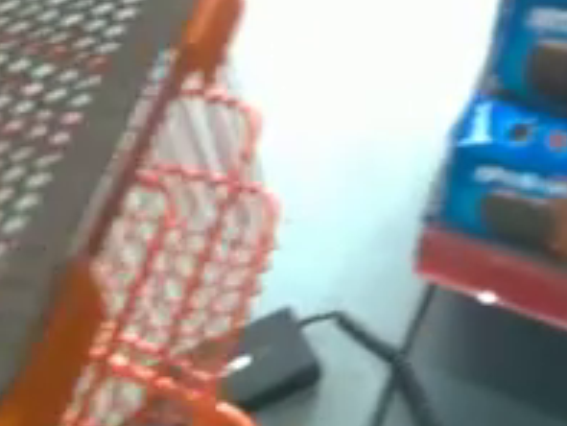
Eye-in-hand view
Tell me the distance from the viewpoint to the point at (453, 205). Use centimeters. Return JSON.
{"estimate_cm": 68.0}

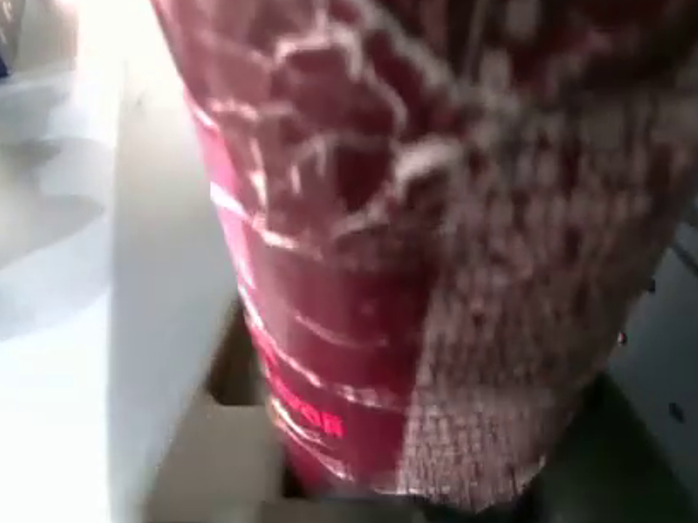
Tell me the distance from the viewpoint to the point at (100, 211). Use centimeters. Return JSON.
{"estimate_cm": 25.7}

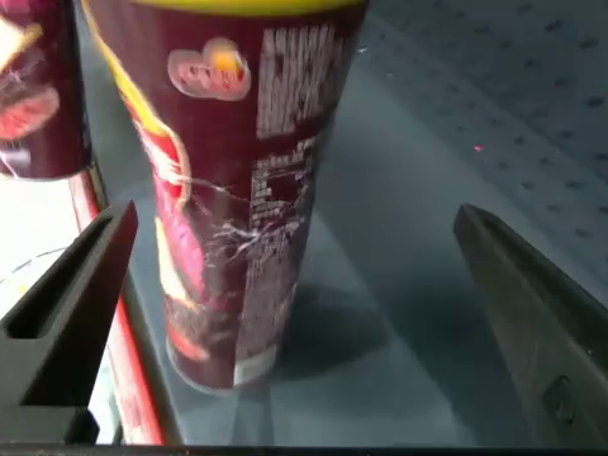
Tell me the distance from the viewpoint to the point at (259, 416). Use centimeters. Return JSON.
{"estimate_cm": 22.8}

